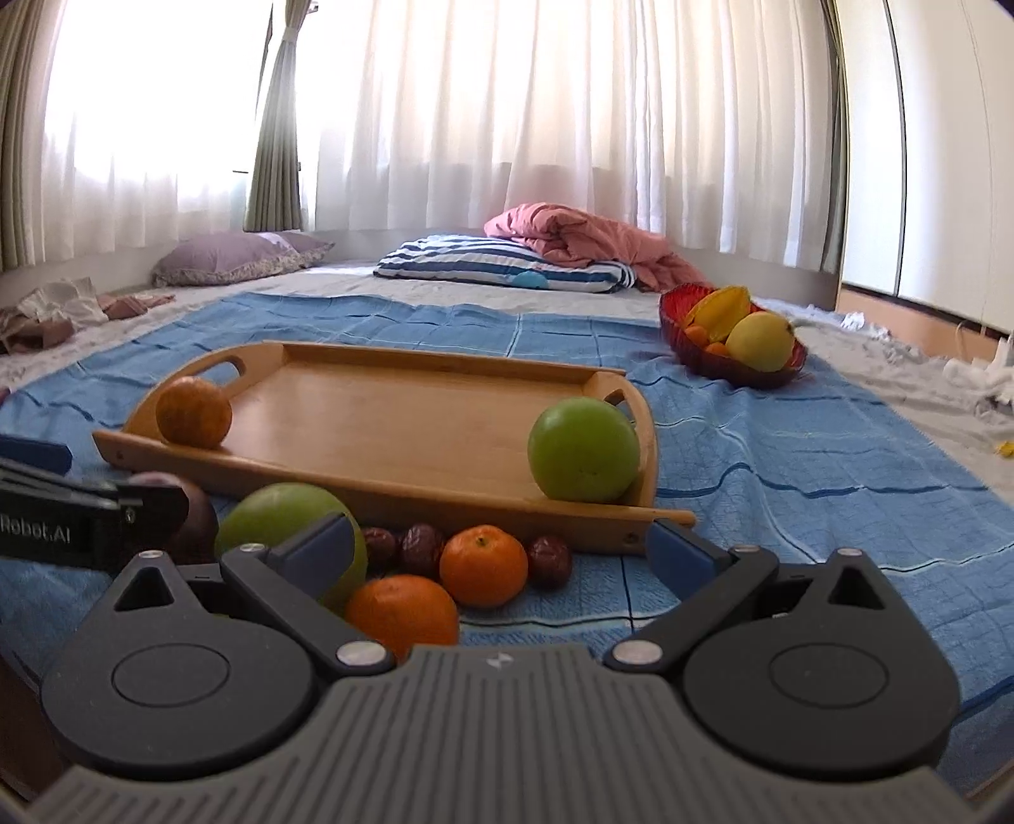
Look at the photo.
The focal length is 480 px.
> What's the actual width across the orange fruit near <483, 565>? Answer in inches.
around 1.4 in
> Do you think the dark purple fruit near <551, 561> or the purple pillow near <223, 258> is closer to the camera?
the dark purple fruit
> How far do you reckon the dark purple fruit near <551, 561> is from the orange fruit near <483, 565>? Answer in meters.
around 0.031 m
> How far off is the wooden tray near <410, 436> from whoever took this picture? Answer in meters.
around 0.319 m
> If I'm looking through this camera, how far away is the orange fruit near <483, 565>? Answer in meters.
around 0.178 m
